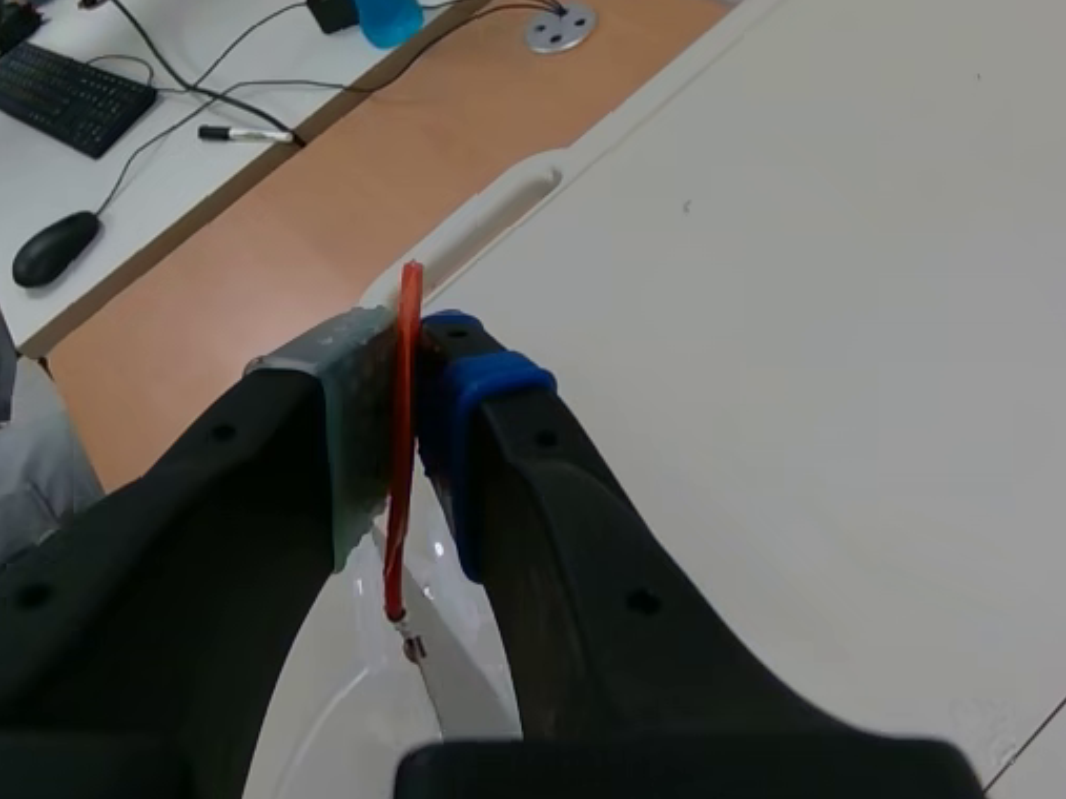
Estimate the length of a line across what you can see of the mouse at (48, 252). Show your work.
Physical size: about 10.4 cm
Edges: (16, 283), (92, 213)
Size in the image = sqrt((92 - 16)^2 + (283 - 213)^2) = 103 px
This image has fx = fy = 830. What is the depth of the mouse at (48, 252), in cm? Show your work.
Distance from the camera = focal length * physical size / size in the image = 830 * 10.4 / 103 = 83.8 cm
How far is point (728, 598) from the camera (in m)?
0.25
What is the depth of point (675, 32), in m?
0.75
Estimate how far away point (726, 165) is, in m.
0.35
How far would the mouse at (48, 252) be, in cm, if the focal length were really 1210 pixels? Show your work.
Distance from the camera = focal length * physical size / size in the image = 1210 * 10.4 / 103 = 122.2 cm
